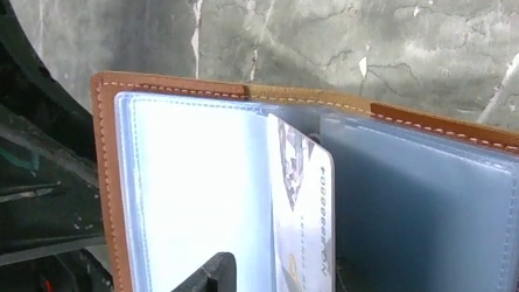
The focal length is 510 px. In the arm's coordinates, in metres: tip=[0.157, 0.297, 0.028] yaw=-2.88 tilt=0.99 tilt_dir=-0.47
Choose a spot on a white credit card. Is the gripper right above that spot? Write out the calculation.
White credit card: at (303, 219)
Spot straight below the gripper: (280, 267)
Gap right in the image ≈ 0.019 m
Gap up in the image ≈ 0.021 m
Image right, in the arm's axes = (cos(yaw), sin(yaw)) = (cos(-2.88), sin(-2.88)) = (-0.966, -0.259)
Image up, in the arm's axes = (-sin(yaw), cos(yaw)) = (0.259, -0.966)
Move = gap right · image right + gap up · image up = 0.019 · (-0.966, -0.259) + 0.021 · (0.259, -0.966) = (-0.013, -0.025) m
Goal = tip + move = (0.157, 0.297) + (-0.013, -0.025) = (0.144, 0.272) m
Distance to move = √((-0.013)² + (-0.025)²) = 0.028 m
Lined up (within 0.02 m)? 0.028 ≥ 0.02, so no
